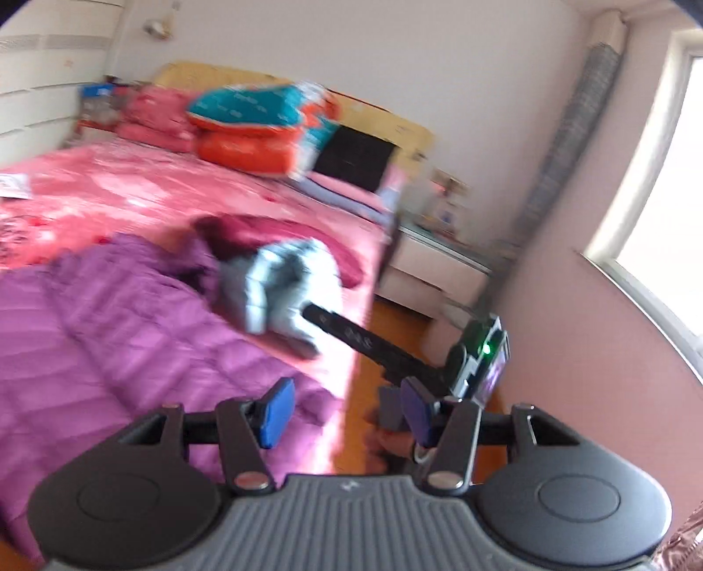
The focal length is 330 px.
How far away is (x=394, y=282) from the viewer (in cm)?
180.9

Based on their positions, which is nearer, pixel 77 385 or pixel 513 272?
pixel 77 385

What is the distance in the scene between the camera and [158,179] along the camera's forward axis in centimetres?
105.4

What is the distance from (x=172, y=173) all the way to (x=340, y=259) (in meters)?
0.914

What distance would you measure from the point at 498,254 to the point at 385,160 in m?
0.843

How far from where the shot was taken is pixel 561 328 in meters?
1.257

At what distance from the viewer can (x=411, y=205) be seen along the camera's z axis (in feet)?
6.353

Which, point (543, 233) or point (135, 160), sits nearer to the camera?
point (135, 160)

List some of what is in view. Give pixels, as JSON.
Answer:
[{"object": "dark bar", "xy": [374, 347]}]

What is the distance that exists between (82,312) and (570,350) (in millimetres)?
1570

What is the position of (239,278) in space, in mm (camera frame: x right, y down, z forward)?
(-206, -59, 582)

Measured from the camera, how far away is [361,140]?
4.979 feet

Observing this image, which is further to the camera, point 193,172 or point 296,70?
point 296,70

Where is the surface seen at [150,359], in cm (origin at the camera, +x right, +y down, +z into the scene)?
(-30.6, 7.4, 43.4)

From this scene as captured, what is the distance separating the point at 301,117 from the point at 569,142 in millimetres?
1403

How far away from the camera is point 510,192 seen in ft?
5.827

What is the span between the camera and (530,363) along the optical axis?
139.8 cm

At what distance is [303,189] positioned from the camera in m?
1.503
